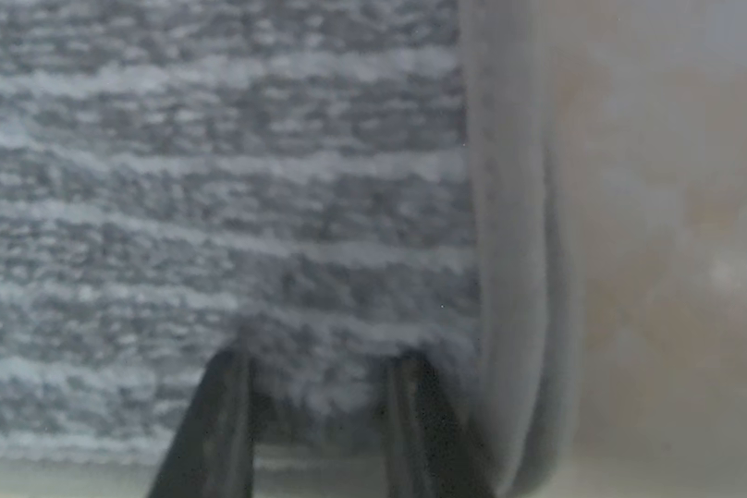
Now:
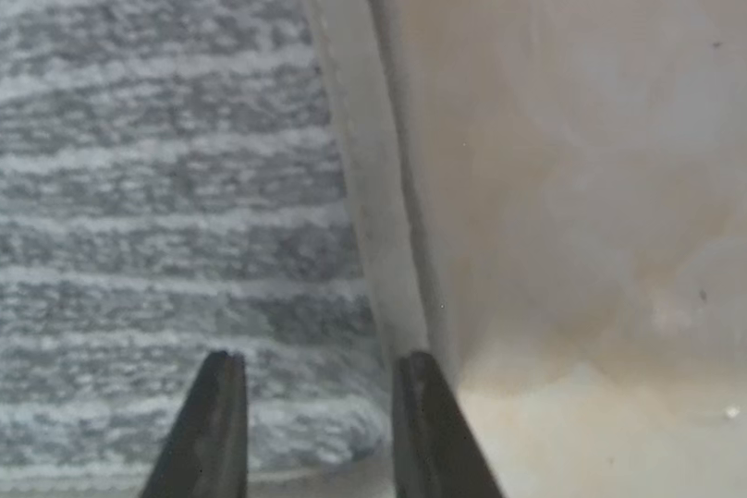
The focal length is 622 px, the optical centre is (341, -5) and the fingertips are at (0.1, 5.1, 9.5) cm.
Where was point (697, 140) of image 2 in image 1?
out of view
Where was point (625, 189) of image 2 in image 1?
[670, 114]
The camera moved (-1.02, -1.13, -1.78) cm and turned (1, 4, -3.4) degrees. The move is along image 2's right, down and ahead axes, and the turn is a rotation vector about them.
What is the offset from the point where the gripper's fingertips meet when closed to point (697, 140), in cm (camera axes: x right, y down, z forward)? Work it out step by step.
Same point in image 1: out of view, so can't triangulate
Estimated depth: about 10.0 cm
Right of the camera = (x - centre x) * depth / focal length = (697 - 341) * 10.0 / 622 = 5.7 cm
Down from the camera = (y - centre y) * depth / focal length = (140 - (-5)) * 10.0 / 622 = 2.3 cm
From the fingertips = (right, down, depth) - fingertips = (5.7, 2.3, 10.0) - (0.1, 5.1, 9.5) = (5.6, -2.8, 0.5) cm
Between the fingers? no
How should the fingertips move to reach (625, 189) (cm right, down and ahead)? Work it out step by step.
Same point in image 1: (670, 114)
Lens distortion: small, but non-square pixels can throw off triangulation
Estimated depth: about 10.3 cm
Right of the camera: about 4.7 cm
Down from the camera: about 3.0 cm
From the fingertips = (right, down, depth) - fingertips = (4.7, 3.0, 10.3) - (0.1, 5.1, 9.5) = (4.6, -2.1, 0.8) cm
Between the fingers? no
